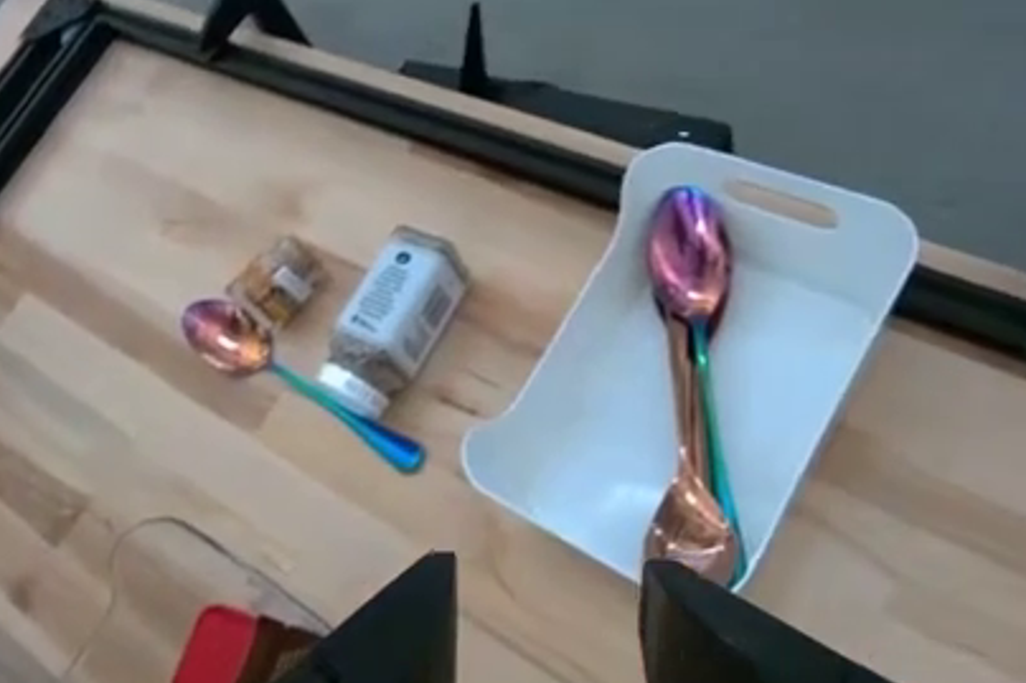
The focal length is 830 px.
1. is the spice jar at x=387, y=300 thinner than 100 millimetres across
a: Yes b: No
a: Yes
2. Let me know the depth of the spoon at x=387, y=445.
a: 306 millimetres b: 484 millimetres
b: 484 millimetres
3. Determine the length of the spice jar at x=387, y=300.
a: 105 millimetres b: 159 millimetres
a: 105 millimetres
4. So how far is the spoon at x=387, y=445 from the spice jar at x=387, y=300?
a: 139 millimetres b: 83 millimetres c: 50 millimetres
b: 83 millimetres
